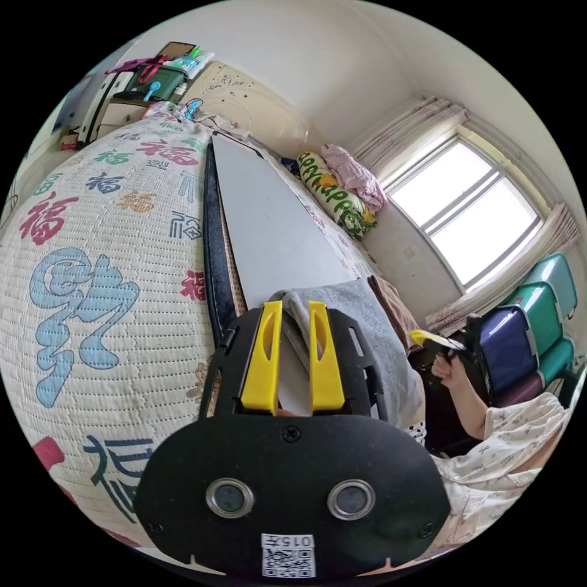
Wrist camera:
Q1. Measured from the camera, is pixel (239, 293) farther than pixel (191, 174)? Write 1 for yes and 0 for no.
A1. 0

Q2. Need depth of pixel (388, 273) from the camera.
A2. 58.2 inches

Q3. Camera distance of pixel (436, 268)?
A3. 45.9 inches

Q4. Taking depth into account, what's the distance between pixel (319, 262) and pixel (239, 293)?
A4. 11.0 inches

